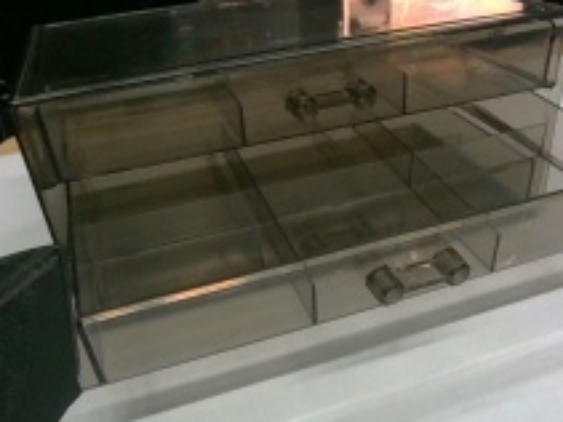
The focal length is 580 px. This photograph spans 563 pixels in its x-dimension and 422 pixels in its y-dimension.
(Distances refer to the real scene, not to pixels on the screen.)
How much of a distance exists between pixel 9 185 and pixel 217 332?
0.264 metres

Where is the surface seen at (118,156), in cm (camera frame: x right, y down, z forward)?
(-6.2, -2.1, 22.7)

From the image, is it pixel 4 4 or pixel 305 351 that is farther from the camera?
pixel 4 4

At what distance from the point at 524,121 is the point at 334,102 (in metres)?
0.108

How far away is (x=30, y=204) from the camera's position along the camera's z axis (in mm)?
374

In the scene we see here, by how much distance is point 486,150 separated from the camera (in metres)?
0.292

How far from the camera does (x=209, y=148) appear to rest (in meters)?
0.236

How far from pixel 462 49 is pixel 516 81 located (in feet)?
0.112

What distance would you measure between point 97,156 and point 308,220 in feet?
0.320

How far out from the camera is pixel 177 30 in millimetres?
283

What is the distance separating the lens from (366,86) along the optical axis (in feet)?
0.798

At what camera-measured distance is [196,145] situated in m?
0.234

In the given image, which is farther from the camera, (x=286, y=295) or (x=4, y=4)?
(x=4, y=4)

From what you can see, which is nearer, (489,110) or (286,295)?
(286,295)

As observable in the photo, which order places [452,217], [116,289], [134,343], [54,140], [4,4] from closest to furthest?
[134,343] → [54,140] → [116,289] → [452,217] → [4,4]

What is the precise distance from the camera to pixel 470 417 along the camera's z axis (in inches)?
7.94

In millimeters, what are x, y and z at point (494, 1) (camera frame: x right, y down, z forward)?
(104, -101, 282)

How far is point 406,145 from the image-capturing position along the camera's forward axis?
29.3cm

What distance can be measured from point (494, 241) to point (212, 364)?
0.403 feet

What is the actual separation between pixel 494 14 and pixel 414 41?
0.045 meters

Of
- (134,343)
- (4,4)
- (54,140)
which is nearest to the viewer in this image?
(134,343)

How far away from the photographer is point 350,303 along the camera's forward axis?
20.4 cm

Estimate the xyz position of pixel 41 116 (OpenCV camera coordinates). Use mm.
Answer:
(-86, -34, 212)
